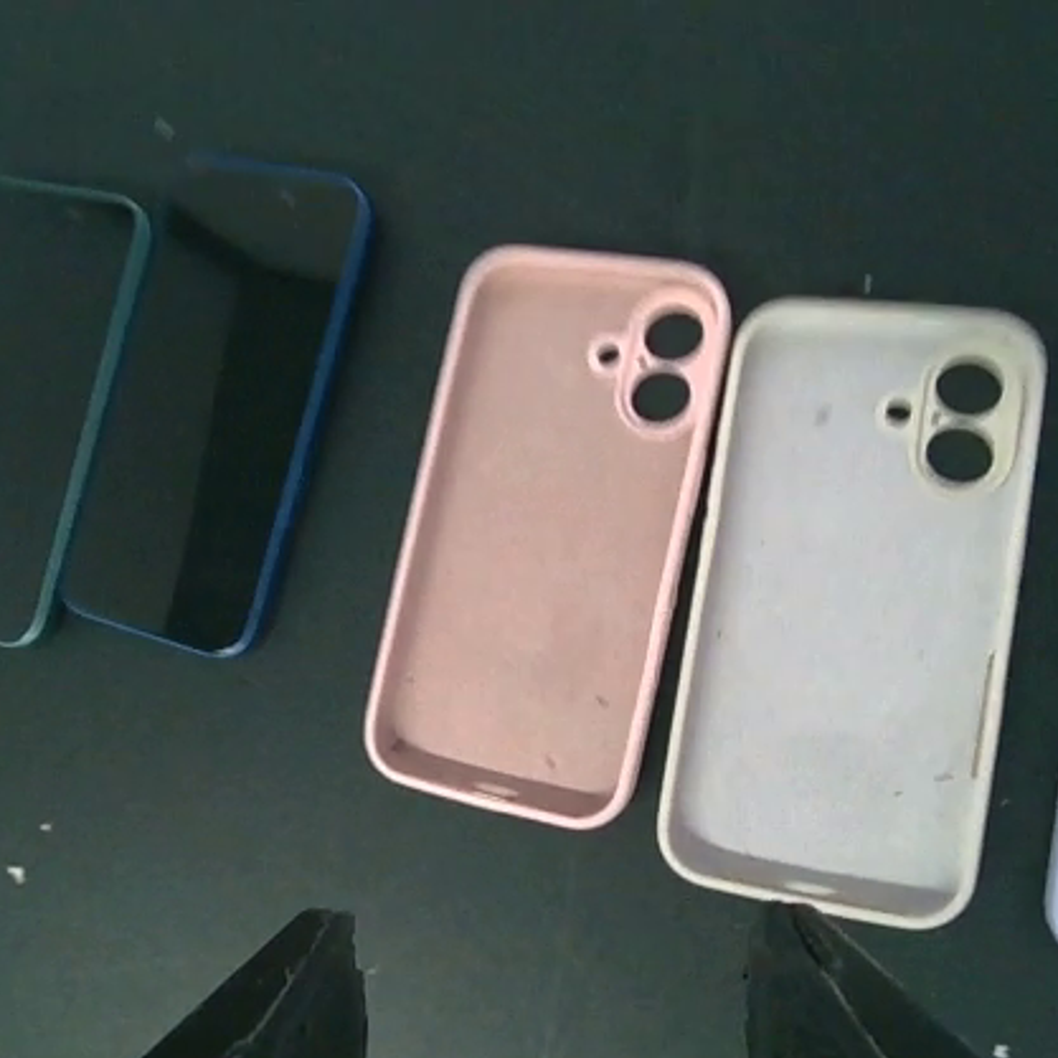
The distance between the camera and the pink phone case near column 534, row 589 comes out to 10.7 inches.
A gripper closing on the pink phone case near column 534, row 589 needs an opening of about 3.0 inches.
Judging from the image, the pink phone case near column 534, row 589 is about 6.1 inches long.
